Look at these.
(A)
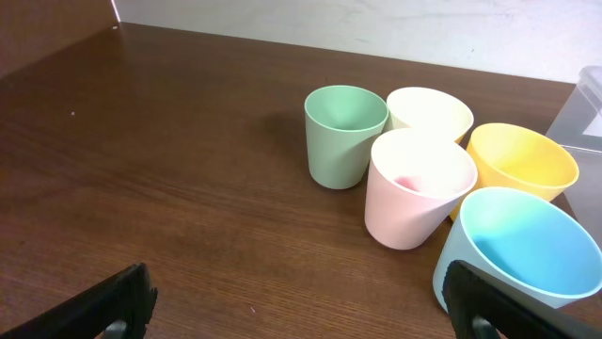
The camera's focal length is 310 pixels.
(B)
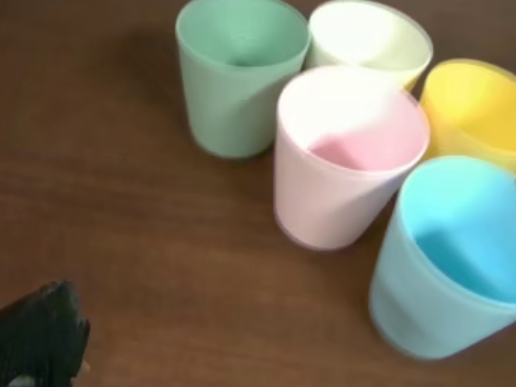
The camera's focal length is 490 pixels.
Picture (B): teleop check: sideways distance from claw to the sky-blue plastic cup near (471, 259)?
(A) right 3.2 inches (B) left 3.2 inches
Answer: A
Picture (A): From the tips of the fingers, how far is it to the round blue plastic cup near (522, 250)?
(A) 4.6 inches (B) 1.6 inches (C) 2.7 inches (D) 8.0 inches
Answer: D
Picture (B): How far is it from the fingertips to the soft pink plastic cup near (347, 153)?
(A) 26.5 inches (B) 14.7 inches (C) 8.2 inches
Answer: C
